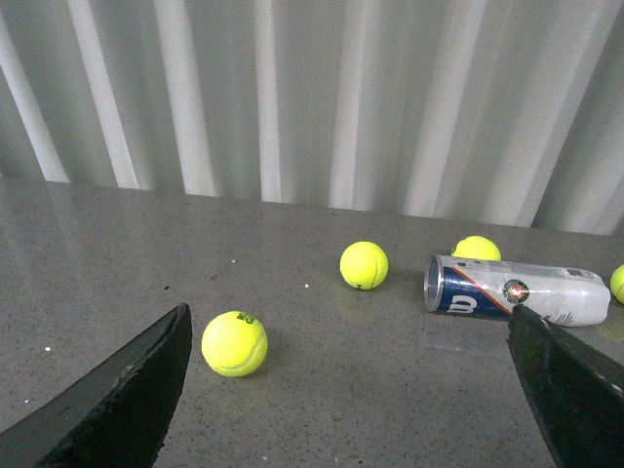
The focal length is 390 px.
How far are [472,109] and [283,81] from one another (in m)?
0.313

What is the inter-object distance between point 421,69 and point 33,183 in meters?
0.766

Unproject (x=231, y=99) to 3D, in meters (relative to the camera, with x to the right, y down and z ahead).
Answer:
(-0.140, -0.245, 0.681)

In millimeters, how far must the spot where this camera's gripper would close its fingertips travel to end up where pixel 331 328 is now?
386

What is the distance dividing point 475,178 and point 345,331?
1.365 feet

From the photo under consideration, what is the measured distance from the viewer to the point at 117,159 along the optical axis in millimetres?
747

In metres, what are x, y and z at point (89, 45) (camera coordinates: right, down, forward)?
(-0.358, -0.313, 0.620)

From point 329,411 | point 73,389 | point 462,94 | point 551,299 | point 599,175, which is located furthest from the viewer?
point 599,175

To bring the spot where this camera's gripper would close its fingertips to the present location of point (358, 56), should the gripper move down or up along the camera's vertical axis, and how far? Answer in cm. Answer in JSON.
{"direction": "up", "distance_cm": 30.5}

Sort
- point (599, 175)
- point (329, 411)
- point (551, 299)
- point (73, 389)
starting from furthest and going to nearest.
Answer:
point (599, 175) → point (551, 299) → point (329, 411) → point (73, 389)

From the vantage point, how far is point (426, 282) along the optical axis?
534 mm

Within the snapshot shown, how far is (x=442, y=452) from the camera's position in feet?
1.147

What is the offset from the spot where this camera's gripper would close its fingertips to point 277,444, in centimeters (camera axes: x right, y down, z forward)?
(-4.0, 16.3, 24.7)

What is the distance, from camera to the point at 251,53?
62.5cm

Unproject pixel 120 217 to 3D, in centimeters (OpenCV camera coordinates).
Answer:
(-33.4, -3.8, 67.7)

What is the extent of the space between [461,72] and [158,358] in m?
0.646

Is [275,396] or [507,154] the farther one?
[507,154]

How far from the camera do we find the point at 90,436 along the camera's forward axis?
2.43 inches

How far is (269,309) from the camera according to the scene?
0.499 m

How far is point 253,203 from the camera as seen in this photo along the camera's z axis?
756 millimetres

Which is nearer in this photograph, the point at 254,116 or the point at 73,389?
the point at 73,389

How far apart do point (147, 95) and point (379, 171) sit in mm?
439

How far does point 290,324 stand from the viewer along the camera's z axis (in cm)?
47.9

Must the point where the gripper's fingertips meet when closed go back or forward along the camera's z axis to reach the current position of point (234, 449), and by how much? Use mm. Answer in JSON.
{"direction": "forward", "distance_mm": 240}

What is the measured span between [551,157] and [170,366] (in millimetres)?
741

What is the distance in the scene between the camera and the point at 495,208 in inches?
28.81
